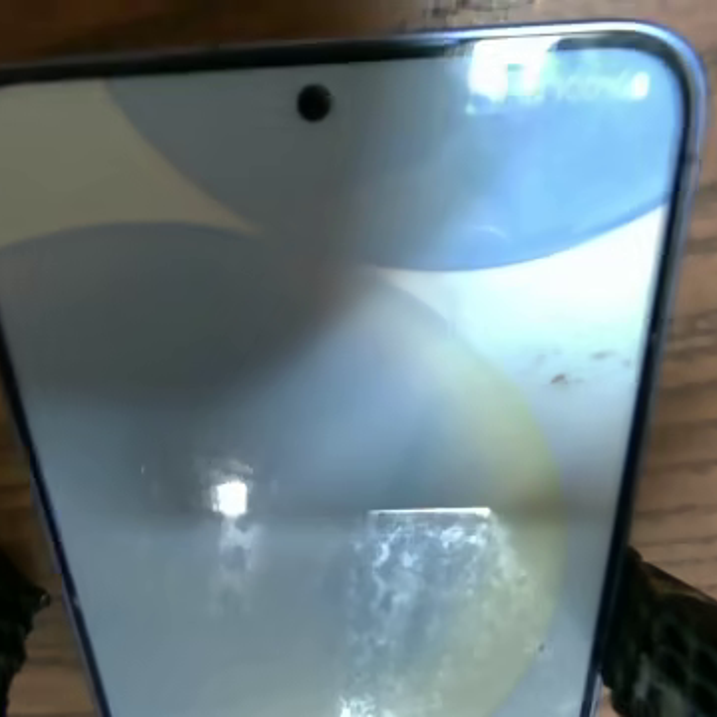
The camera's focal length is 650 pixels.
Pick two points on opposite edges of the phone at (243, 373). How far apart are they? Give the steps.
True size ≈ 8.1 cm
Opposite edges: (2, 377), (655, 367)
Apparent size = √((655 - 2)² + (377 - 367)²) = 653 px
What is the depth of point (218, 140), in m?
0.07
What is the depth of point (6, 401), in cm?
8.3
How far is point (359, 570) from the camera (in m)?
0.09
